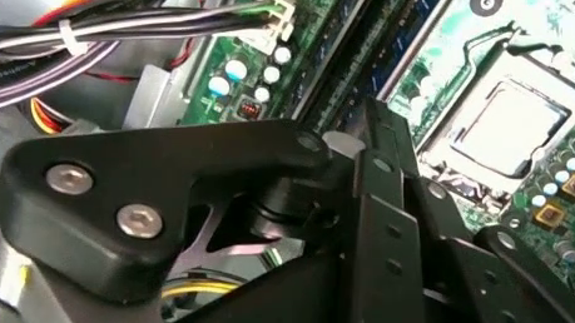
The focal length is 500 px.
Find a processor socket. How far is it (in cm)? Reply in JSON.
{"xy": [519, 108], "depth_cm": 19.7}
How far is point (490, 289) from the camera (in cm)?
9.2
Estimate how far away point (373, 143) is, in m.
0.138
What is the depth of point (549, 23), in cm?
18.4
